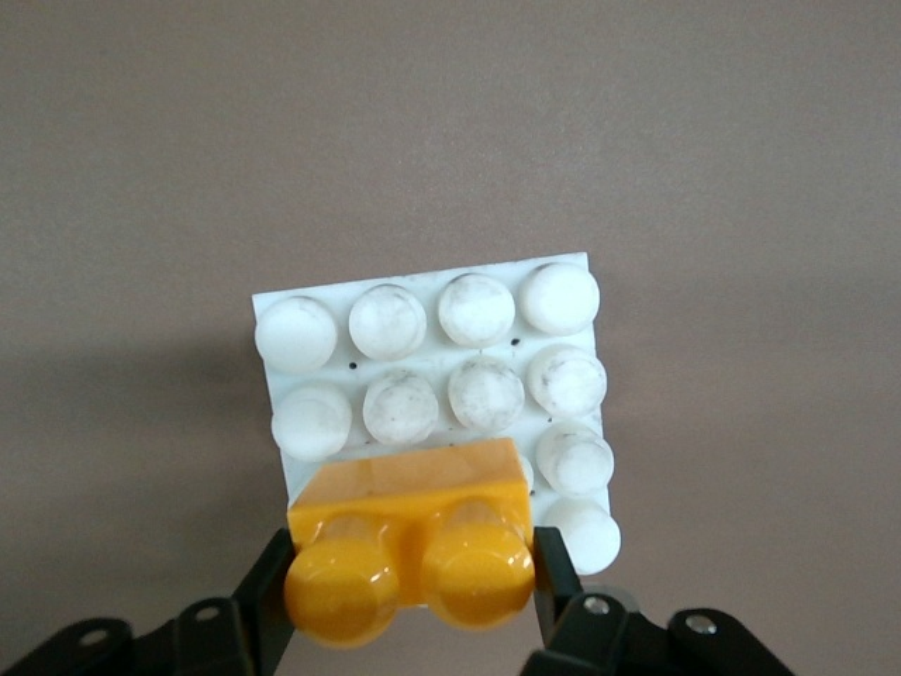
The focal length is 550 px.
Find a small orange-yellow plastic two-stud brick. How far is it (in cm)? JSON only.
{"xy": [424, 527], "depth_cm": 13.7}
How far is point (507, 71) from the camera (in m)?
0.206
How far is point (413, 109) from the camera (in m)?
0.203
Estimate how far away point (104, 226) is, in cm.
19.5
